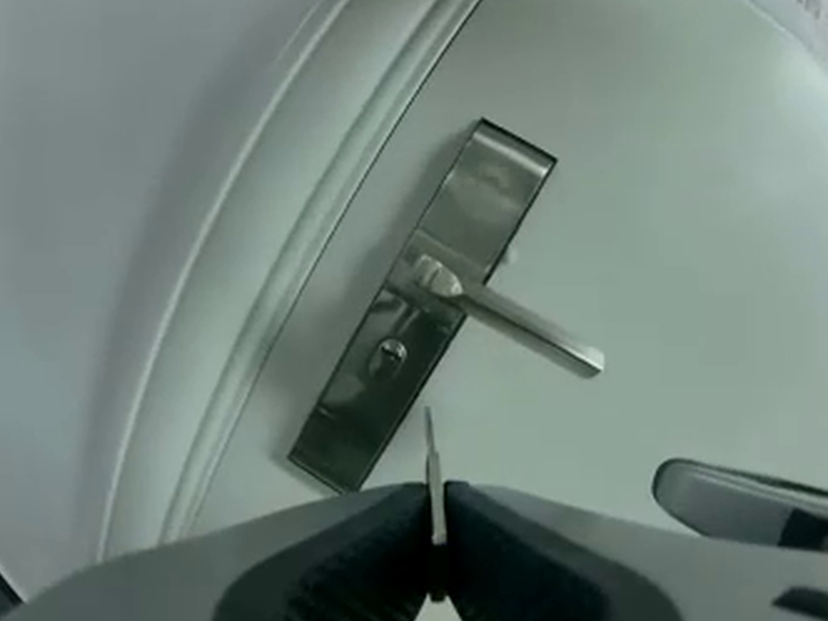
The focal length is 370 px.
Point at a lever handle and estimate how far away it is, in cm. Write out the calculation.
Location: (432, 273)
Endpoints: (415, 266), (603, 368)
Size in pixels = √((603 - 415)² + (368 - 266)²) = 214 px
Actual size ≈ 13.3 cm
Distance = focal length × actual size / size in pixels = 370 × 13.3 / 214 = 23.0 cm
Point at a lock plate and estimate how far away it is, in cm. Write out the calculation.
Location: (472, 220)
Endpoints: (382, 286), (457, 331)
Size in pixels = √((457 - 382)² + (331 - 286)²) = 87 px
Actual size ≈ 6.6 cm
Distance = focal length × actual size / size in pixels = 370 × 6.6 / 87 = 28.1 cm
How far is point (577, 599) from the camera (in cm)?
5.1
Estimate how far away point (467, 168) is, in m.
0.275
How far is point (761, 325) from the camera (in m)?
0.260
